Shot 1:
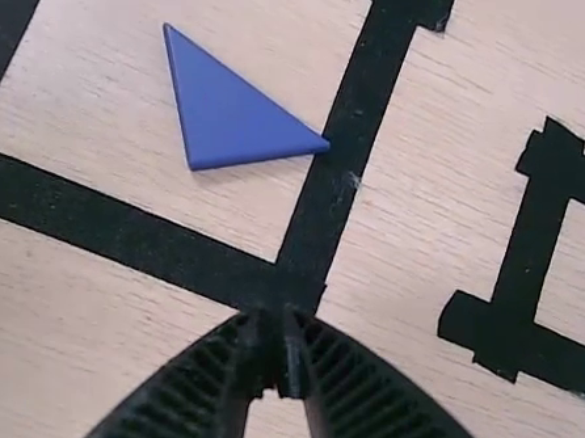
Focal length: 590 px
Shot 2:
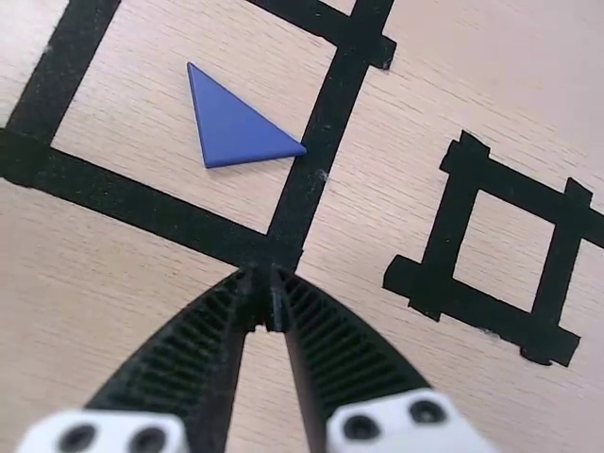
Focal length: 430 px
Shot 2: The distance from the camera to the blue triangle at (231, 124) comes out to 193 millimetres.
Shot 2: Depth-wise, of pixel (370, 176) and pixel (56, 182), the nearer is pixel (56, 182).
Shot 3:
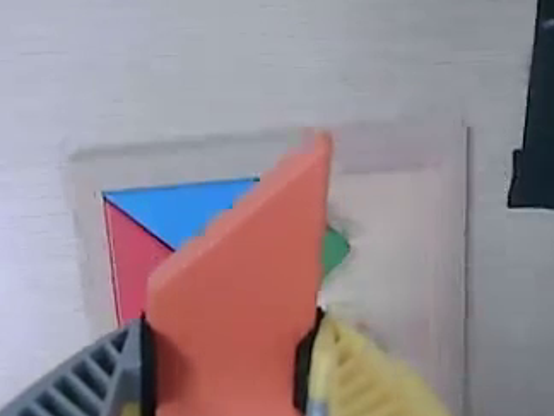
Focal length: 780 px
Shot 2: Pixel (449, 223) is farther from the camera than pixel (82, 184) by 38 millimetres.
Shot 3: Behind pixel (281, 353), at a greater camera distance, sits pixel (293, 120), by 107 millimetres.
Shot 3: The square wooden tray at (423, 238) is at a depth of 248 millimetres.
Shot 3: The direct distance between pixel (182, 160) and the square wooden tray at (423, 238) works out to 79 millimetres.
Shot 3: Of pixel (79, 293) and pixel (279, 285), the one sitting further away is pixel (79, 293).
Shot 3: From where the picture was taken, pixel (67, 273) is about 243 millimetres away.
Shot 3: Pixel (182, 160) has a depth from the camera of 235 millimetres.
